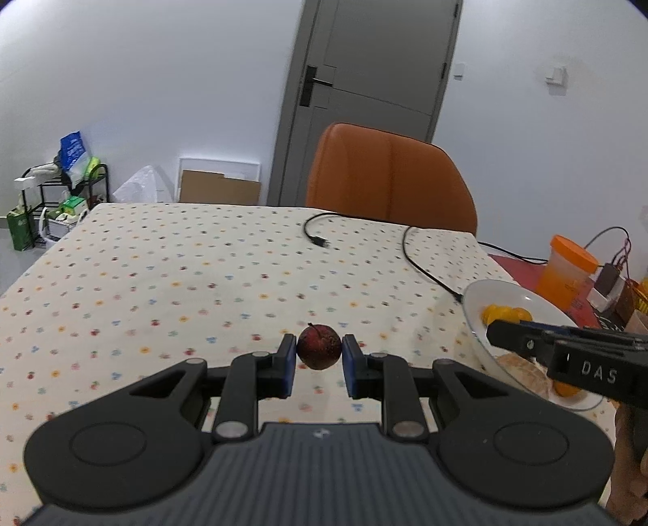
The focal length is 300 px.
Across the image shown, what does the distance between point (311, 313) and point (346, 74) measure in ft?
4.954

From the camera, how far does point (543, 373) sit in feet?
0.710

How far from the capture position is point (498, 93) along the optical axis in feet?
3.336

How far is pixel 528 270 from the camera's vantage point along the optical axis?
51.0 cm

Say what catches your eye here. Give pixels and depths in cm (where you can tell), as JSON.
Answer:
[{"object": "orange chair", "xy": [389, 178], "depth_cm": 65.1}, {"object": "dotted tablecloth", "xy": [162, 283], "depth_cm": 26.8}, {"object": "small dark red fruit", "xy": [319, 346], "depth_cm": 13.9}, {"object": "black cable", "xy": [437, 281]}]

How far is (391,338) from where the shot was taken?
0.873ft

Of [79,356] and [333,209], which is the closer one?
[79,356]

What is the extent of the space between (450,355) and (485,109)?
136.3 cm

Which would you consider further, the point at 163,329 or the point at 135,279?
the point at 135,279

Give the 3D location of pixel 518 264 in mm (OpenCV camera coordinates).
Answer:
(406, -12, 526)

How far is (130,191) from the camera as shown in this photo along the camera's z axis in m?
1.264

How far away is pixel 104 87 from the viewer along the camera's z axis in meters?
1.109

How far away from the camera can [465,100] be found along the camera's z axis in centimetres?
125.3

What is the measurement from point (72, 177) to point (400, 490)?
1825 millimetres

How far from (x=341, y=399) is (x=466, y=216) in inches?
25.16

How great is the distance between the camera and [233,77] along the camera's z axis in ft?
4.179

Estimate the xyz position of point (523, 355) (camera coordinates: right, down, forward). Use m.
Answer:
(0.119, 0.050, 0.144)

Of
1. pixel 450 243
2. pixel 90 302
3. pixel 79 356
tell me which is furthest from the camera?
pixel 450 243
